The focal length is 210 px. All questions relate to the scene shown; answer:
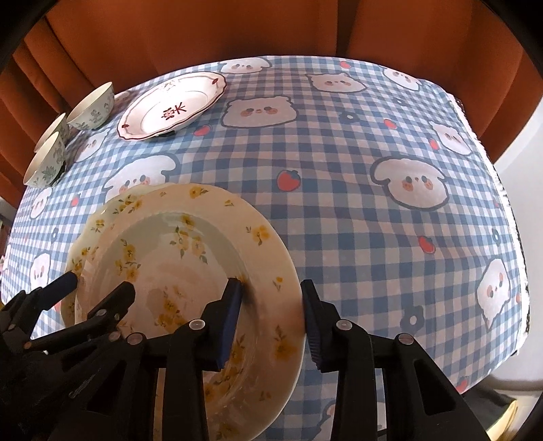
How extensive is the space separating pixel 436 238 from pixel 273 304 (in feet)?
0.623

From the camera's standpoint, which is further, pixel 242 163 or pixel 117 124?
pixel 117 124

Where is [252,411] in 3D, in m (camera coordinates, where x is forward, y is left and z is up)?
(0.078, 0.009, -0.092)

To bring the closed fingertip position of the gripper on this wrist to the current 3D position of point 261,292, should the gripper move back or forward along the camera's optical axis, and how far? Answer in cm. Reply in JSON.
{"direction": "back", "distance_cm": 2.3}

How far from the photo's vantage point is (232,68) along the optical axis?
31.6 cm

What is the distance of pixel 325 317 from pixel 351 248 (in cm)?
10.2

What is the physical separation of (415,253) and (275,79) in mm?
336

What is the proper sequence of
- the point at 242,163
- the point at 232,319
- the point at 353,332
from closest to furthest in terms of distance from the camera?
the point at 353,332 < the point at 232,319 < the point at 242,163

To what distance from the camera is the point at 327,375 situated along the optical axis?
5.27 inches

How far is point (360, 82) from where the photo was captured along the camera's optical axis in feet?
0.936

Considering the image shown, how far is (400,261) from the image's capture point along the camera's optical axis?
0.536ft

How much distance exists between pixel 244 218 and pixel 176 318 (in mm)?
83

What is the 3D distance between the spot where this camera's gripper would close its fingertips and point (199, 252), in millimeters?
53

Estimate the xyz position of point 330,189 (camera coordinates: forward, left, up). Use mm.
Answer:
(194, -59, 42)

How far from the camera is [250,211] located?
0.124 meters

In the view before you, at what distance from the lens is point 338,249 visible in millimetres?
173

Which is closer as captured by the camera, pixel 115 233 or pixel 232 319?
pixel 232 319

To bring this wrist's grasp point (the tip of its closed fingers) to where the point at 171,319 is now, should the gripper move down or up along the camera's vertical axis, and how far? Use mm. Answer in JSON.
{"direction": "down", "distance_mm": 23}

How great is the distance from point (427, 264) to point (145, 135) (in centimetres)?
34.4

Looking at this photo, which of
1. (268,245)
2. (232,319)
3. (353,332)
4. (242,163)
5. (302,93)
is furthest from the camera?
(302,93)

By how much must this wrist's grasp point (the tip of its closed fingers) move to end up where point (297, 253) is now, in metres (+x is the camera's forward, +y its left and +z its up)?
(0.044, -0.022, 0.019)

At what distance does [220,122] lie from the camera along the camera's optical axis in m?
0.244

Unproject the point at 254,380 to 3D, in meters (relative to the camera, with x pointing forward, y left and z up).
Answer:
(0.088, 0.008, -0.076)

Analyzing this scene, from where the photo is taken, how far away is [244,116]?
0.246 m

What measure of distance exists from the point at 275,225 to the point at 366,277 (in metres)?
0.092

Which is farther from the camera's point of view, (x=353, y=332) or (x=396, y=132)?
(x=396, y=132)

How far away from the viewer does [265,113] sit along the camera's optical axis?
0.247 m
